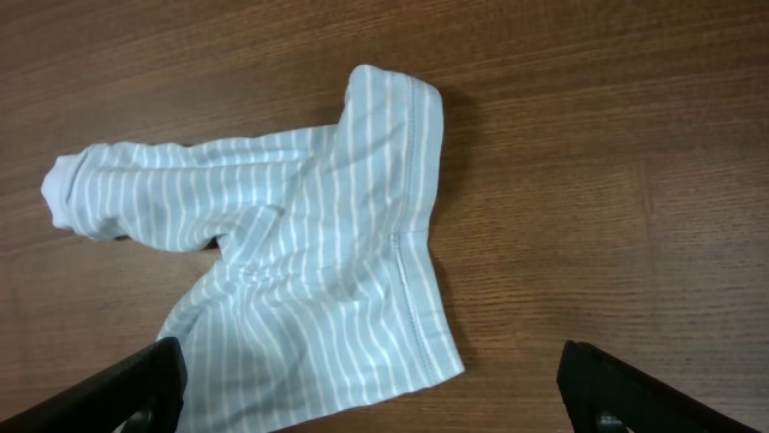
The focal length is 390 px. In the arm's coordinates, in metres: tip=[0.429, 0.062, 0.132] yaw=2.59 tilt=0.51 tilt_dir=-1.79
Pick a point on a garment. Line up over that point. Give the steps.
Garment: at (308, 326)
Where the gripper would land: (423, 286)
Offset right in the picture ≈ -0.073 m
Offset up in the picture ≈ -0.028 m
Picture right, in the arm's axes = (cos(yaw), sin(yaw)) = (cos(2.59), sin(2.59)) = (-0.852, 0.524)
Picture up, in the arm's axes = (-sin(yaw), cos(yaw)) = (-0.524, -0.852)
Move = offset right * picture right + offset up * picture up = -0.073 * (-0.852, 0.524) + (-0.028) * (-0.524, -0.852) = (0.077, -0.014) m
Target = tip + move = (0.429, 0.062) + (0.077, -0.014) = (0.506, 0.048) m
Distance to move = sqrt(0.077^2 + (-0.014)^2) = 0.078 m
Lined up to begin with (within 0.02 m)? 0.078 >= 0.02, so no
